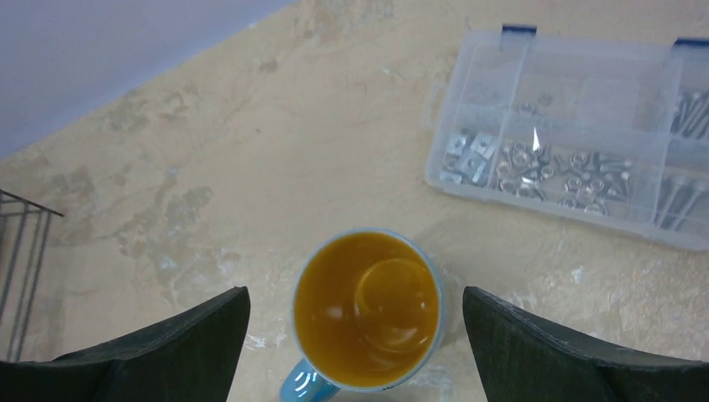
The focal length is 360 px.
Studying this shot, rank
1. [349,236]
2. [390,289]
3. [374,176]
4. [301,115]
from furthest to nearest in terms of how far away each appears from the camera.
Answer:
1. [301,115]
2. [374,176]
3. [390,289]
4. [349,236]

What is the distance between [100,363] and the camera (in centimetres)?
6.4

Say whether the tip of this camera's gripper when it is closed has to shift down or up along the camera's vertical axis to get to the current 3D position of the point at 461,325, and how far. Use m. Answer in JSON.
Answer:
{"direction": "down", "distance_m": 0.058}

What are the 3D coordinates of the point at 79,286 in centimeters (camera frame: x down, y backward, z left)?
(9.0, -40.0, 31.3)

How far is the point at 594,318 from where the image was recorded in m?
0.260

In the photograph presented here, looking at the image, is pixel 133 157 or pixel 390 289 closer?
pixel 390 289

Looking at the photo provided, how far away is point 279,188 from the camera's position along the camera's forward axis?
36.0cm

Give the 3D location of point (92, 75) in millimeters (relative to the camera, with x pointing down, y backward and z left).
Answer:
(-159, -440, 329)

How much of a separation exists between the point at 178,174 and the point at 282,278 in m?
0.176

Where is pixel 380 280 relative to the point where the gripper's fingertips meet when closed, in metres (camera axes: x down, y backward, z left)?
(0.013, -0.091, -0.015)

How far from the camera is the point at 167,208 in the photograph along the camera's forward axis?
392 mm

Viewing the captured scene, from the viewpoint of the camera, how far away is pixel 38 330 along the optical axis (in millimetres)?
400

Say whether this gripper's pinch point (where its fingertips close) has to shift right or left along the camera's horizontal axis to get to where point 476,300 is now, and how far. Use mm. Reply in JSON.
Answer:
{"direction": "right", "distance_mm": 44}

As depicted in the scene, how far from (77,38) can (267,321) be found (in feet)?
1.220

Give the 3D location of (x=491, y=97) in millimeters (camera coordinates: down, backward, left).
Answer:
(-85, -285, -103)

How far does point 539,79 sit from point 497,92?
0.039m

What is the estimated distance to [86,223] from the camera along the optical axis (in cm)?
42.0

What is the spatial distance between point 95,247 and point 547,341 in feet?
1.550

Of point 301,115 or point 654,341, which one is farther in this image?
point 301,115

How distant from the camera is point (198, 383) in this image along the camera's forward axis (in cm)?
9.7

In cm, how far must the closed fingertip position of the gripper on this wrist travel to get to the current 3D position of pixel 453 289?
16.8

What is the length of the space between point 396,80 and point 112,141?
1.163ft

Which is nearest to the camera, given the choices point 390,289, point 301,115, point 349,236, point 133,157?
point 349,236

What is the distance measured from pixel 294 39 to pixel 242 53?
2.63 inches

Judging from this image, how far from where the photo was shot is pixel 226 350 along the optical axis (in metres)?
0.117

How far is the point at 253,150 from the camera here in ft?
1.247
